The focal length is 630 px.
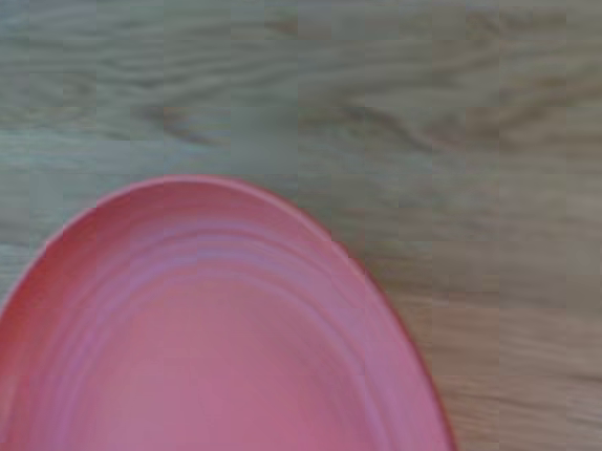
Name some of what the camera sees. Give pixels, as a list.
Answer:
- coral-red plate [215,349]

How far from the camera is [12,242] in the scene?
0.238 metres

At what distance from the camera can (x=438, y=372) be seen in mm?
183

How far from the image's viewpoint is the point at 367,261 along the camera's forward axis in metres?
0.196

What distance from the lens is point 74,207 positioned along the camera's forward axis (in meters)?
0.232

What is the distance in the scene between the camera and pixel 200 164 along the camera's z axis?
220 mm

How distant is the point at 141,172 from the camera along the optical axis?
22.6 centimetres

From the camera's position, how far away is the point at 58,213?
234mm

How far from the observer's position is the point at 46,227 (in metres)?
0.234
